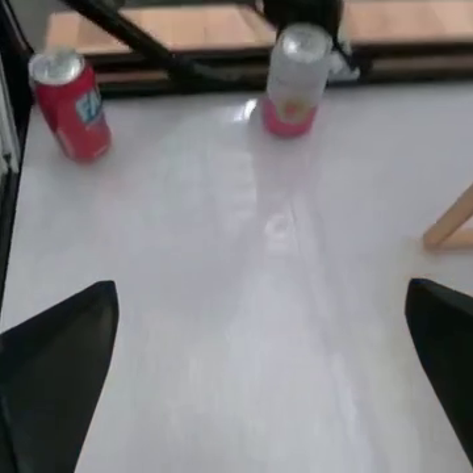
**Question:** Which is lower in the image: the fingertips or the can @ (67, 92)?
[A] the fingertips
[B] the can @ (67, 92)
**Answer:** [A] the fingertips

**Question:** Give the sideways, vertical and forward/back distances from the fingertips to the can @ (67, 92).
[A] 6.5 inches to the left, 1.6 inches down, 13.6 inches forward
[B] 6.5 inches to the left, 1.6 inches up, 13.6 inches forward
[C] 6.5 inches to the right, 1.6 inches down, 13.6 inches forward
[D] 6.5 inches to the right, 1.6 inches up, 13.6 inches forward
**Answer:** [B] 6.5 inches to the left, 1.6 inches up, 13.6 inches forward

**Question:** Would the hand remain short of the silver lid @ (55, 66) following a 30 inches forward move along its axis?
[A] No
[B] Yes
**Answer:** [A] No

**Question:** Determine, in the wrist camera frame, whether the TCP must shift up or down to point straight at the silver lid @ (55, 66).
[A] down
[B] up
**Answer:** [B] up

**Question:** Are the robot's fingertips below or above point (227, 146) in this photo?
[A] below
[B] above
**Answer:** [A] below

